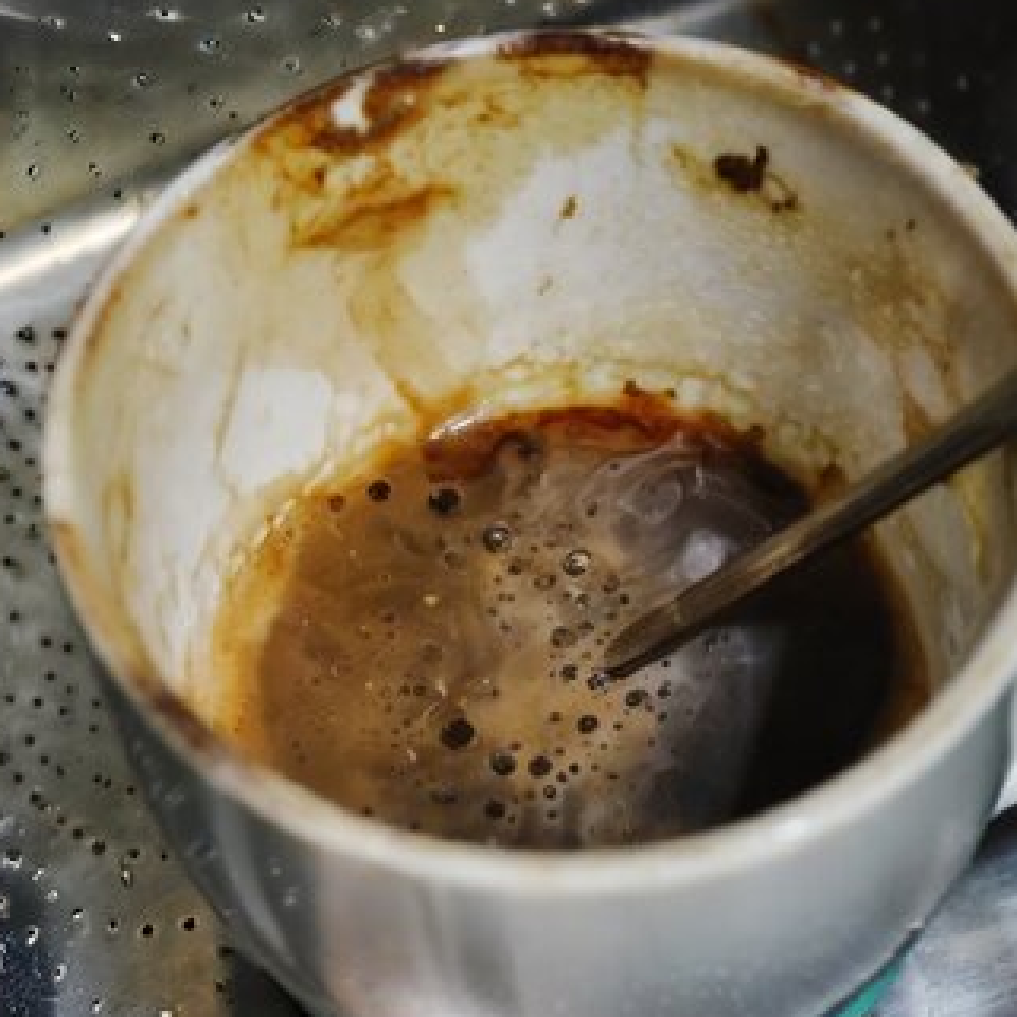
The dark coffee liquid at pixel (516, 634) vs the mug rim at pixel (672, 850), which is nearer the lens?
the mug rim
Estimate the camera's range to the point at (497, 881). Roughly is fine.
approximately 34 centimeters
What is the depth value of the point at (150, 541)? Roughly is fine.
approximately 39 centimeters
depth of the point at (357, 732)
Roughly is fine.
approximately 41 centimeters
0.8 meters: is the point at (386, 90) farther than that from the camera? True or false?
false
